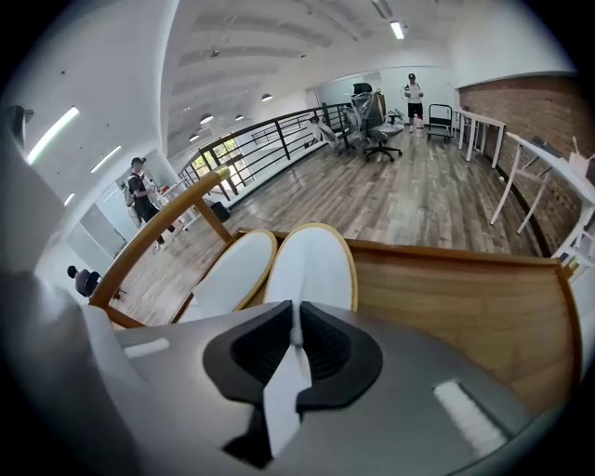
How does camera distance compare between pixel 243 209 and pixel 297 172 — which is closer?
pixel 243 209

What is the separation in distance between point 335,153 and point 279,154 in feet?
3.82

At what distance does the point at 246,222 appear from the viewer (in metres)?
1.67

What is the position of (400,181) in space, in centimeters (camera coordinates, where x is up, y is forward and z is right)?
(58.1, 134.3, 117.9)

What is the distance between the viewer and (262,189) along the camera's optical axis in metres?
2.31

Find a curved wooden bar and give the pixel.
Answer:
[157, 232]

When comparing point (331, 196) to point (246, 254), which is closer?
point (246, 254)

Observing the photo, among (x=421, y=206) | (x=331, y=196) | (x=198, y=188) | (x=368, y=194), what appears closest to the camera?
(x=198, y=188)

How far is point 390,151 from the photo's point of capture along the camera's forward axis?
2030 mm

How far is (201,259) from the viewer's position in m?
1.42

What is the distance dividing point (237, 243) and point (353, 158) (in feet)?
8.35

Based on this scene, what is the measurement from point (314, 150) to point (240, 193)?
2.16 meters

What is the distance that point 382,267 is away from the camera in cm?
15.5

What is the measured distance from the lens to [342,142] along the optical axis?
2304 mm

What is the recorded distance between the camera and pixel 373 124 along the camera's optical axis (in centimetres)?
168.9

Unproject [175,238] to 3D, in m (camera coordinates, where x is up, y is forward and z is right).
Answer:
(-0.114, 2.188, -2.330)

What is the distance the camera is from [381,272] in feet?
0.50

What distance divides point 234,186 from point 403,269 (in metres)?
2.43
